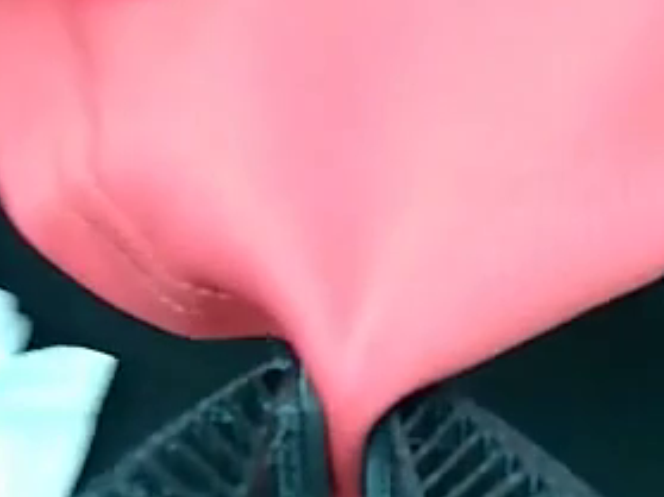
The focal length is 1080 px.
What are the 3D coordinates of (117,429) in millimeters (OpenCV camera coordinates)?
(-56, 47, 292)

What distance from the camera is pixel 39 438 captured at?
282 mm

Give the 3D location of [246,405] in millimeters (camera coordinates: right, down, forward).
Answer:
(-10, 18, 124)

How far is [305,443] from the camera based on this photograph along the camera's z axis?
127 millimetres

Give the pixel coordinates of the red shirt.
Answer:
(600, 32)

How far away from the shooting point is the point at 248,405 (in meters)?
0.124

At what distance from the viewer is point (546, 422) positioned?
270 mm

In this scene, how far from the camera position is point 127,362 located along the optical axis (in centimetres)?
28.8

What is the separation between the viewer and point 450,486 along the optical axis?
10.9 cm

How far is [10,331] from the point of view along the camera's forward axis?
0.923ft

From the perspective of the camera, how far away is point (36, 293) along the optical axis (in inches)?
11.37
